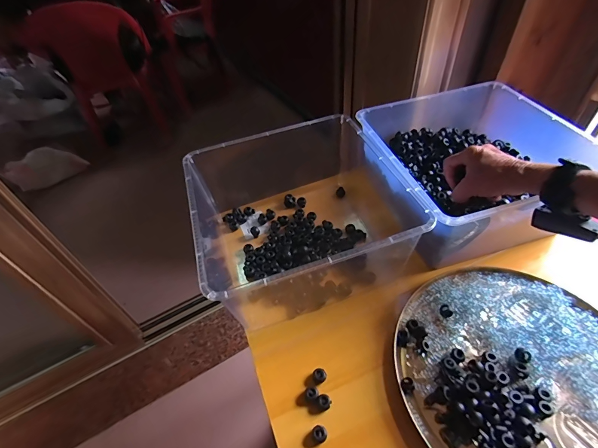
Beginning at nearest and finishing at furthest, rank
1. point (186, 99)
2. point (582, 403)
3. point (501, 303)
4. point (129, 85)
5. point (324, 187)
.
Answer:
point (582, 403) → point (501, 303) → point (324, 187) → point (129, 85) → point (186, 99)

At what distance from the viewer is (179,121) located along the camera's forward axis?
71.39 inches

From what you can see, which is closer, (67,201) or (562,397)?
(562,397)

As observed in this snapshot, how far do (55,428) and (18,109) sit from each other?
4.680ft

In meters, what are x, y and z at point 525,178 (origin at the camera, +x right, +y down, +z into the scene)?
(0.280, -0.057, 0.402)

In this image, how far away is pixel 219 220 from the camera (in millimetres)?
622

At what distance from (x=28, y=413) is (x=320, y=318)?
0.94 metres

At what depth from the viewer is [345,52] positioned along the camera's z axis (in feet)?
2.51

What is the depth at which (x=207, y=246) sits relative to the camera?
57.7cm

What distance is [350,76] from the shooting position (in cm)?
79.0

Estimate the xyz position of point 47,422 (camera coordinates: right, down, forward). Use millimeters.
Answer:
(-674, 532, 900)

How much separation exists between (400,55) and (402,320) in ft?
1.69

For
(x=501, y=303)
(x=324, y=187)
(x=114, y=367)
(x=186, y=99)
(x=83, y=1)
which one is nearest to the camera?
(x=501, y=303)

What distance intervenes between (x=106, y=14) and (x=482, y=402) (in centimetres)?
180.1

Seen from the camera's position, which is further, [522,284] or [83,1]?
[83,1]

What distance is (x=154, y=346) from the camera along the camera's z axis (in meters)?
1.01

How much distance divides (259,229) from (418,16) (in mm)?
474

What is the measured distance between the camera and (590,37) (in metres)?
0.68

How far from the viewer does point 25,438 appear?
88.0 centimetres

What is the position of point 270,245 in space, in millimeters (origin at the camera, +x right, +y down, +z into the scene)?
(-49, 36, 570)

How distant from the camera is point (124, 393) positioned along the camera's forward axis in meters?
0.92

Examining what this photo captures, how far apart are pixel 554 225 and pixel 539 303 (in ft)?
0.39
